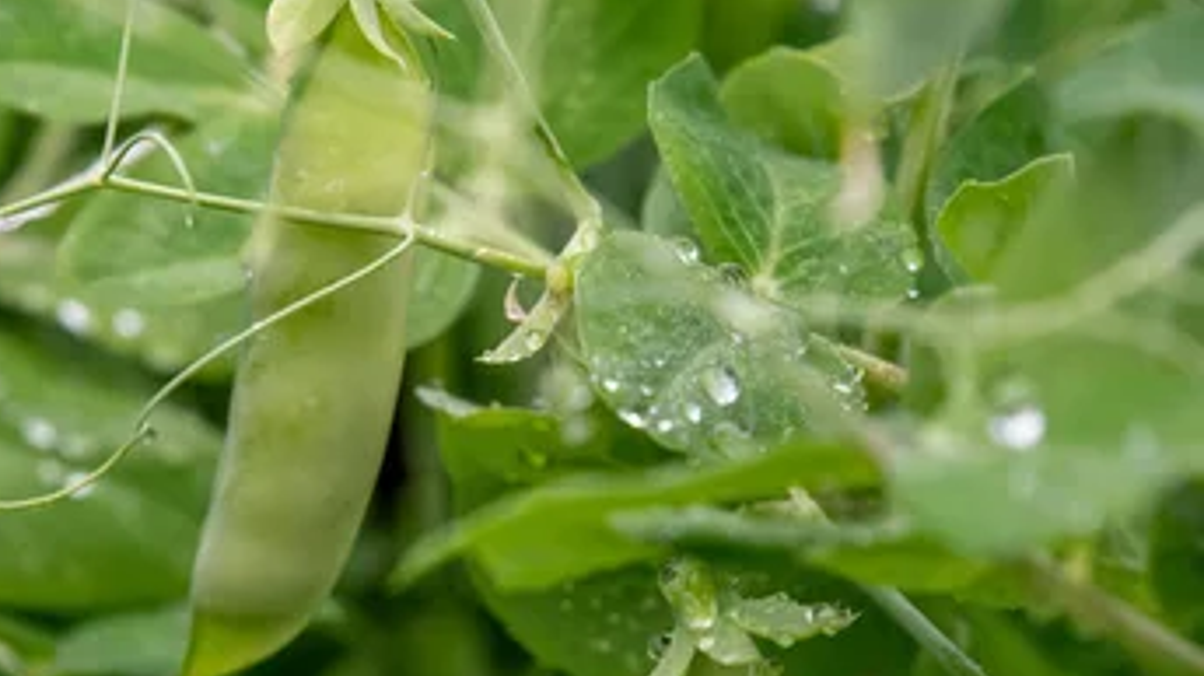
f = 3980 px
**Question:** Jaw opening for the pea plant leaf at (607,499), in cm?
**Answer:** 2.1 cm

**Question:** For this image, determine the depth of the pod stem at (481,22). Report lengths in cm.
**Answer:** 37.8 cm

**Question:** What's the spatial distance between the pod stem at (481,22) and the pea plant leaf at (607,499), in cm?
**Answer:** 8.8 cm

